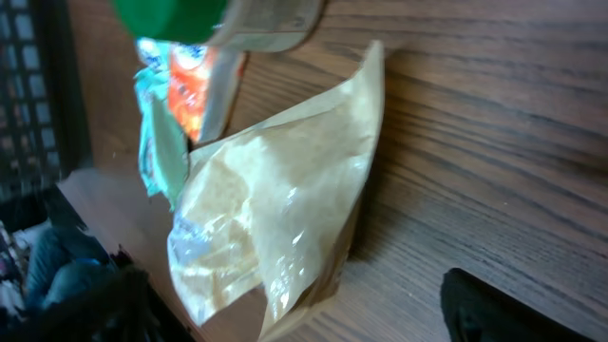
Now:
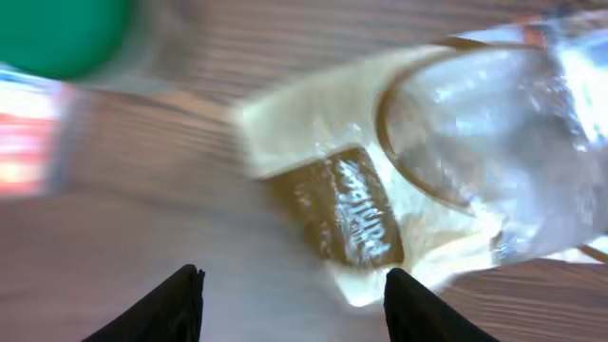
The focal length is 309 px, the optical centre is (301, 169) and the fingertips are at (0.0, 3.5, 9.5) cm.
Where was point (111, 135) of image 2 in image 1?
[251, 90]
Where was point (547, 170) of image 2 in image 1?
out of view
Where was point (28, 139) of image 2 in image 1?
[192, 94]
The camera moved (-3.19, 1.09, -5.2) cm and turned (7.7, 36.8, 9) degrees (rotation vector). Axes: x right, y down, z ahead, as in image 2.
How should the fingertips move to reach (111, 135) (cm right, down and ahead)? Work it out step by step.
Match in image 1: (251, 90)
Lens distortion: small
Corrected for the turn = (251, 90) rotated by (-7.7, -36.8, -9) degrees = (-28, 143)
Disparity in x = -28 − 111 = -139 px
Pixels from centre = -28 − 301 = -329 px
Depth = (focal length × move right − pixels from centre × move ahead) / disparity = (309 × (-3.19) − (-329) × (-5.2)) / (-139) = (-985.71 − 1710.8) / (-139) = -2696.51 / (-139) = 19.4 cm
Right of the camera = (x − centre x) × depth / focal length = (111 − 301) × 19.4 / 309 = -11.9 cm
Down from the camera = (y − centre y) × depth / focal length = (135 − 169) × 19.4 / 309 = -2.1 cm
From the fingertips = (right, down, depth) − fingertips = (-11.9, -2.1, 19.4) − (0.0, 3.5, 9.5) = (-11.9, -5.6, 9.9) cm
Between the fingers? no
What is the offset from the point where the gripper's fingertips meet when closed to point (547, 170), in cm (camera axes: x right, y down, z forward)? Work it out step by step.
Match in image 1: out of view, so can't triangulate
Depth by eye ≈ 19.1 cm
Right of the camera ≈ 15.4 cm
Down from the camera ≈ 0.0 cm
From the fingertips = (right, down, depth) − fingertips = (15.4, 0.0, 19.1) − (0.0, 3.5, 9.5) = (15.4, -3.5, 9.6) cm
Between the fingers? no
